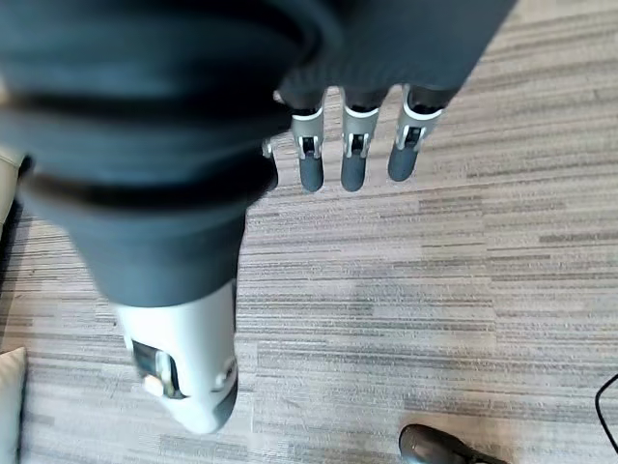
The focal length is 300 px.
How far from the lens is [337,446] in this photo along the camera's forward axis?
54.3 centimetres

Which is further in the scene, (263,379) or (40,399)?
(40,399)

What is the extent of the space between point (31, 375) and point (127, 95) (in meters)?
1.033

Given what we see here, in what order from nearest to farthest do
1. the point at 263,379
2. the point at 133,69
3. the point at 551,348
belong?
the point at 133,69, the point at 551,348, the point at 263,379

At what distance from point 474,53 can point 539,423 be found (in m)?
0.616

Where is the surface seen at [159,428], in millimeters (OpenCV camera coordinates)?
(-286, 383, 642)

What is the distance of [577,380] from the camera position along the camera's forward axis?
1.541ft

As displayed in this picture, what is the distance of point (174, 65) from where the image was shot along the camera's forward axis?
44mm

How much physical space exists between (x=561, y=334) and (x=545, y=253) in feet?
0.437

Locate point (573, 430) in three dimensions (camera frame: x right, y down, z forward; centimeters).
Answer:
(42.5, 28.1, 45.8)

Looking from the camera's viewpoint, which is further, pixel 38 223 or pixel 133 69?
pixel 38 223

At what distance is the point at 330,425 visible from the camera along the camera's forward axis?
0.553 metres

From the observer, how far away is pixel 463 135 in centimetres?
60.0

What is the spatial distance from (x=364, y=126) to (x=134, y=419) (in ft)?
2.543

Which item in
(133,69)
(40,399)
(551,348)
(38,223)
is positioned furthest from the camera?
(38,223)

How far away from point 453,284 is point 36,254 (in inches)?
42.37

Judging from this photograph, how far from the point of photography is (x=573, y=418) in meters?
0.462

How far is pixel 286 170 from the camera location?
697 millimetres

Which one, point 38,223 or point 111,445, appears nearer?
point 111,445

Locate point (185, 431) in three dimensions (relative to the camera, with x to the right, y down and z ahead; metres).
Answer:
(-0.225, 0.378, 0.625)

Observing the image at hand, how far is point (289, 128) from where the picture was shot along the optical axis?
6.5cm

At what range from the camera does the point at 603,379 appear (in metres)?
0.460

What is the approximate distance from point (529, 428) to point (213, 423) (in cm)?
57.9
